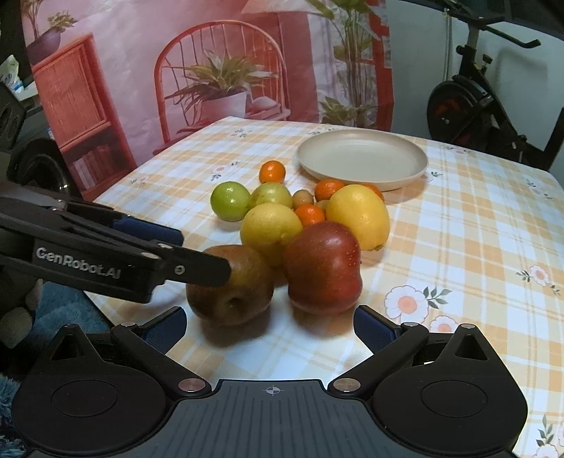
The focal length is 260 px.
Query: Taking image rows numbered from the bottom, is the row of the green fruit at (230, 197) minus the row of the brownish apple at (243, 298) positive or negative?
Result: Positive.
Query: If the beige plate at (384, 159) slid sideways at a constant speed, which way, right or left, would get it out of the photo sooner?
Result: Right.
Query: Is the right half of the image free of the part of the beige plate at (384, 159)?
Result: No.
